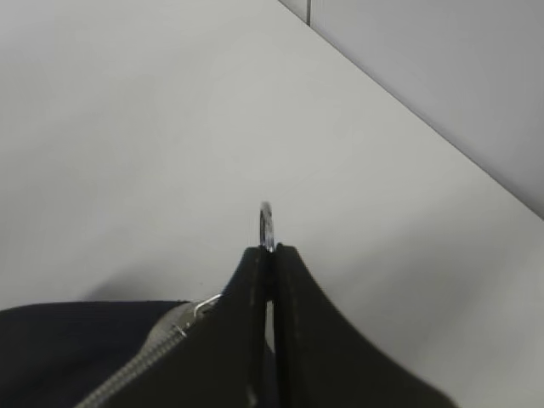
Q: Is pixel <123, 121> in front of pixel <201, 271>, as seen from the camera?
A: Nope.
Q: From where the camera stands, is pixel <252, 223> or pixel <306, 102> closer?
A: pixel <252, 223>
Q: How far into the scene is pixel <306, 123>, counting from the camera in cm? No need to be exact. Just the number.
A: 40
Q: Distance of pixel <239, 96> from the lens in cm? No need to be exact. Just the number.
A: 42
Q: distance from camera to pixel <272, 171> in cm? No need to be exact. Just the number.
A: 37
